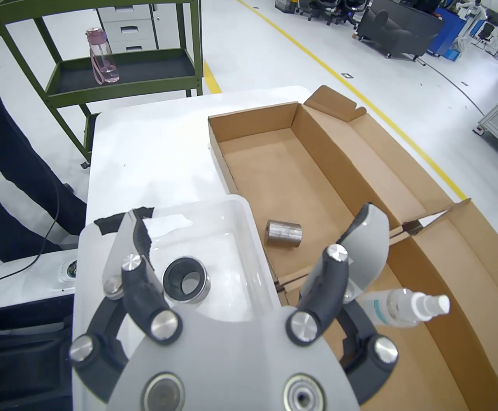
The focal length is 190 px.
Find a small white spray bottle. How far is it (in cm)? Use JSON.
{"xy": [404, 307], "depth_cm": 16.9}
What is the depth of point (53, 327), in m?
0.513
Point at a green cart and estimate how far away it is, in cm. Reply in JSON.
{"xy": [127, 90], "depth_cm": 76.8}
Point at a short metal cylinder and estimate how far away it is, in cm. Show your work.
Position in the image: (283, 233)
Endpoints: (265, 232), (302, 237)
Size in pixels = √((302 - 265)² + (237 - 232)²) = 37 px
Physical size ≈ 5.6 cm
Depth = focal length × physical size / size in pixels = 190 × 5.6 / 37 = 28.8 cm
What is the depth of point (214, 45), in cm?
214.0
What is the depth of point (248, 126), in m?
0.408
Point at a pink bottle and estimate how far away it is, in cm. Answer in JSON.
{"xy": [101, 58], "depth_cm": 76.8}
